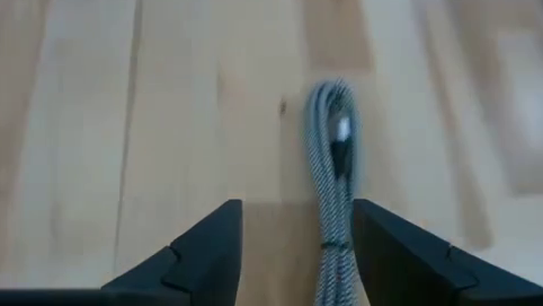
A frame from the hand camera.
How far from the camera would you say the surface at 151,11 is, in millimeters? 196 millimeters.
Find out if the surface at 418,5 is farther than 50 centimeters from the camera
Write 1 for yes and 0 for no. 0
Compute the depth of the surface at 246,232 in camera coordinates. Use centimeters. 16.1 centimeters.
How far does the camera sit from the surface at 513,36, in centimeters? 23.6 centimeters.
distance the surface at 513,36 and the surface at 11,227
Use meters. 0.296 meters.
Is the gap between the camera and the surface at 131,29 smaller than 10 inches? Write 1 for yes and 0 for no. 1
